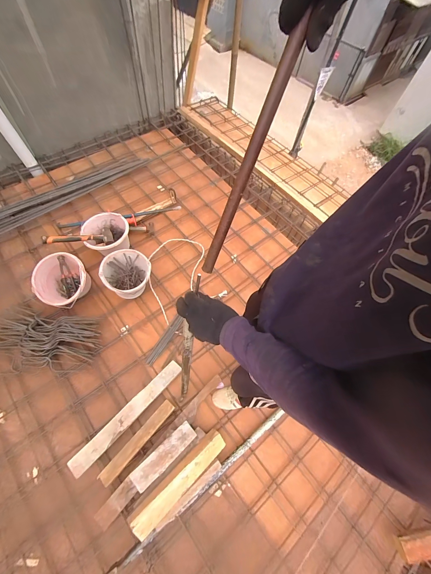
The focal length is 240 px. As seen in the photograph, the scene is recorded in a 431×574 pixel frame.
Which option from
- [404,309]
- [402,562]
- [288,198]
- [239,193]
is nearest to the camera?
[404,309]

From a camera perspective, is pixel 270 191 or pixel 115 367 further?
pixel 270 191

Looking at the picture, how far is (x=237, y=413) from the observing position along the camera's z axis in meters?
1.139

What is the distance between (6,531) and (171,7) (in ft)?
9.874

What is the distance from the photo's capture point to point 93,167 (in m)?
1.800

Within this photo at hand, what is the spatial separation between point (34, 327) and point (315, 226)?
5.562 ft

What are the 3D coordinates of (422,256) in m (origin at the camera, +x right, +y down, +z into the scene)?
(0.134, -0.020, 0.154)

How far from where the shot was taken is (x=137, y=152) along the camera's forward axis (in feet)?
6.279

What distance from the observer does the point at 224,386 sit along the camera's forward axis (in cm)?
117.1

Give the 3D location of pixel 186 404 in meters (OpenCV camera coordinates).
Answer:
(-0.133, 0.539, 1.134)

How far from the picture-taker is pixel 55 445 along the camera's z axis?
3.464 feet

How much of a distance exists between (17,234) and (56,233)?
21.0 centimetres

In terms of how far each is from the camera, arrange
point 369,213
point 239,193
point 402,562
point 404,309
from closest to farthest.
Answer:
point 404,309
point 369,213
point 239,193
point 402,562

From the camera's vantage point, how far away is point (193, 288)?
1369 mm

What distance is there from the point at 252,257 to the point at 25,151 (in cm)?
187.0

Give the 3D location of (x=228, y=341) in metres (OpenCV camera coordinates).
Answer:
(0.024, 0.099, 0.448)

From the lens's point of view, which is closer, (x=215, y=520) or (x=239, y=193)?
(x=239, y=193)

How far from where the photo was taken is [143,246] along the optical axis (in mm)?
1503

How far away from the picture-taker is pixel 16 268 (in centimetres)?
146.5

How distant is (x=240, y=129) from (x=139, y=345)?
6.836 feet

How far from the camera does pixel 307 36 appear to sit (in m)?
0.286

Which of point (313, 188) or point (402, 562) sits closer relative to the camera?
point (402, 562)

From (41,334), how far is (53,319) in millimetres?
126
